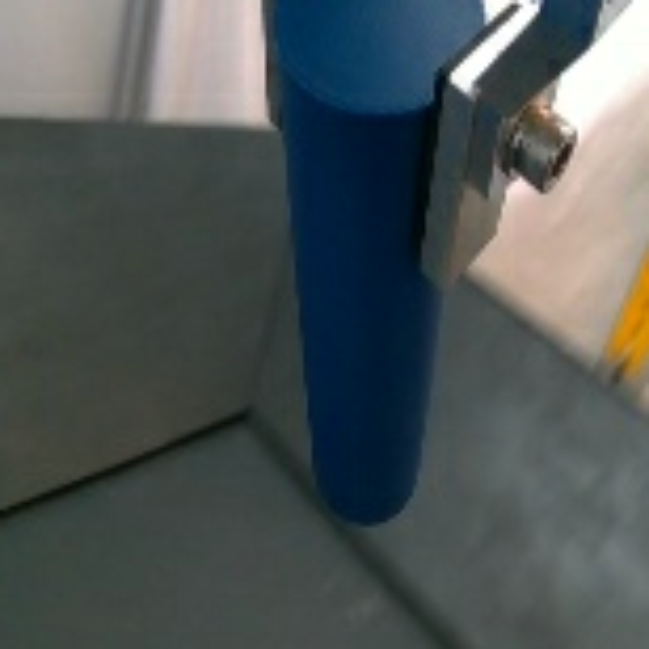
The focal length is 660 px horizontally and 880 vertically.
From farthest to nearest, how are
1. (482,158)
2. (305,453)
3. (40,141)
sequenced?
(305,453) → (40,141) → (482,158)

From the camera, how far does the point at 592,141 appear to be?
0.599 m

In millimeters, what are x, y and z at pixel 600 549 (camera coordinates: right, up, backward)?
(205, -125, -489)

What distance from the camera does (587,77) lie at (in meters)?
0.600

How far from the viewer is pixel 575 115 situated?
60.7 centimetres

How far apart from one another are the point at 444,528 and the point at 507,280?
0.741ft

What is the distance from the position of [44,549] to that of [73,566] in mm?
22

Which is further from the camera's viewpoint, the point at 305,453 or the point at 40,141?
the point at 305,453

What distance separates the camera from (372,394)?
0.559 feet

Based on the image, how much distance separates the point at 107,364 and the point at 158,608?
14.9 cm

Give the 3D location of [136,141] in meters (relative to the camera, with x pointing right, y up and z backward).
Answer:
(-0.159, 0.117, -0.557)

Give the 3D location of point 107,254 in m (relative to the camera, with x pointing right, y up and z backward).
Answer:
(-0.171, 0.041, -0.521)

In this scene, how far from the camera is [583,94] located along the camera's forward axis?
0.604 metres

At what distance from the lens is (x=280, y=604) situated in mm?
475

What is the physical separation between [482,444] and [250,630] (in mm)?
217

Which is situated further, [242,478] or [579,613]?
[242,478]

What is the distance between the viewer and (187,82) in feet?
3.110

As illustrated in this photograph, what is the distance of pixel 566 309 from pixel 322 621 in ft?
1.093

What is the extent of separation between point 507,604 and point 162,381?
30.0 cm

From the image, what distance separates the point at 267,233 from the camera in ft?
2.150

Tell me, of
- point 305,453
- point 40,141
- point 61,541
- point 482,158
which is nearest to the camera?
point 482,158

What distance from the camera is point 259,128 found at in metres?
0.666

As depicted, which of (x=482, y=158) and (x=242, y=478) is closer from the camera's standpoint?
(x=482, y=158)
